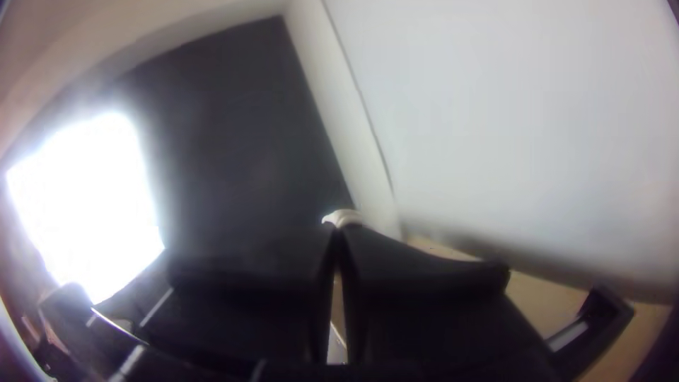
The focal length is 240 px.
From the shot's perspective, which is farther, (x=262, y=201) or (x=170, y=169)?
(x=262, y=201)

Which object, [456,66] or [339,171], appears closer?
[456,66]

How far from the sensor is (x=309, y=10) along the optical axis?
1.183 m

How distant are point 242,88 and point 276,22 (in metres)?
0.548

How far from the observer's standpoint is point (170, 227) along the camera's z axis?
1.120 meters

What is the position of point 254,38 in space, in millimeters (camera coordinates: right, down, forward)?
(-585, -841, 1429)

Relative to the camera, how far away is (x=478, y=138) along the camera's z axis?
25.70 inches

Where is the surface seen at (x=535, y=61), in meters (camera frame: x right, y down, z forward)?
(0.455, -0.233, 0.391)

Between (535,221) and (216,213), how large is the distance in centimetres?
155.6

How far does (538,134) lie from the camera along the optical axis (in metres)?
0.461

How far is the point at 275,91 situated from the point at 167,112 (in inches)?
28.73

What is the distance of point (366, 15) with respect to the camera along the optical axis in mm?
837

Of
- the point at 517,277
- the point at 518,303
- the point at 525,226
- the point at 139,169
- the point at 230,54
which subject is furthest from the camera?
the point at 230,54

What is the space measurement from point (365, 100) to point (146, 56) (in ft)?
4.585

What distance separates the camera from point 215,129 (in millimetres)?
1356

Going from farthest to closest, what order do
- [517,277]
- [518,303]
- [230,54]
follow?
1. [230,54]
2. [517,277]
3. [518,303]

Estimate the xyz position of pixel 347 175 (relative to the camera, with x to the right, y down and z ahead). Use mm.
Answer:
(50, 94, 1655)

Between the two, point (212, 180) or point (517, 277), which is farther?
point (212, 180)

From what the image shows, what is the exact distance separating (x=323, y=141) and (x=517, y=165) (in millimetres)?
1319

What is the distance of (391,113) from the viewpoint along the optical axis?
3.242 feet

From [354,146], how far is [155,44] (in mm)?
1395

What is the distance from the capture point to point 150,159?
110.8 cm

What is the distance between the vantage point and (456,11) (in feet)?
1.705
